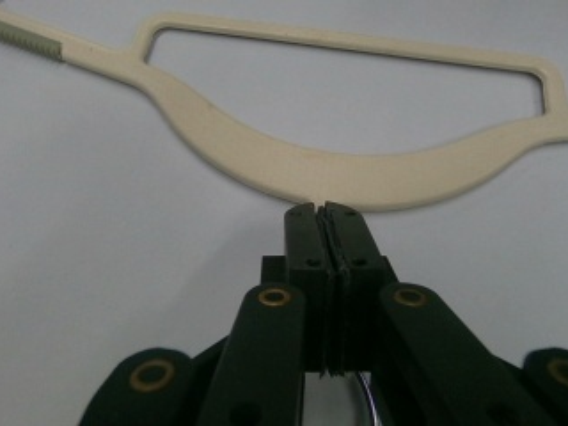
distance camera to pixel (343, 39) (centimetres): 14.3
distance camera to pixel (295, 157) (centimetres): 11.1
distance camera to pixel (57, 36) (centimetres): 14.5
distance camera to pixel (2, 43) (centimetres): 14.5
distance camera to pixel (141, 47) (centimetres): 14.3
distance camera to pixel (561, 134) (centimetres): 12.9
